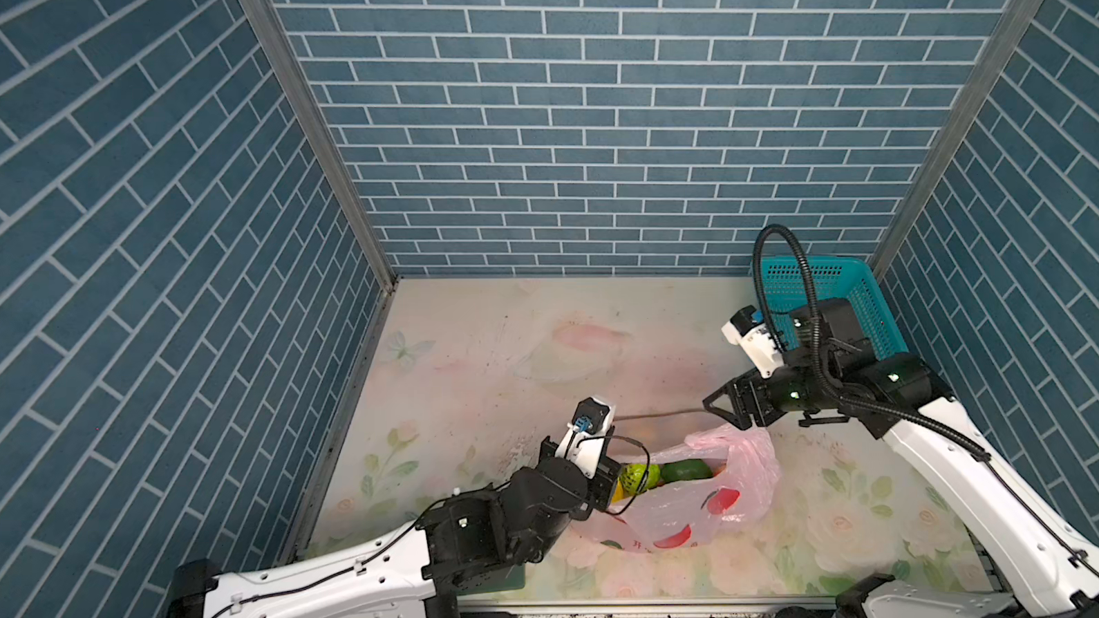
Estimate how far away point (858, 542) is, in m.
0.850
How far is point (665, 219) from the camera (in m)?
1.147
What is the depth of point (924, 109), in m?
0.957
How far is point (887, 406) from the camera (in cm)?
47.5
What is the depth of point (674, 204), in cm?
111.9
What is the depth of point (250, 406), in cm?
79.8
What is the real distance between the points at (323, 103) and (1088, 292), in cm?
127.3
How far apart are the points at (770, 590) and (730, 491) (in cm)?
20.0
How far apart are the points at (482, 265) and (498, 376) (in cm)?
32.9
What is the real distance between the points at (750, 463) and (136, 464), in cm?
79.2
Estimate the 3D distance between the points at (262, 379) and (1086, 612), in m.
1.023
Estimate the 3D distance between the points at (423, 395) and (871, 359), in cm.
82.2
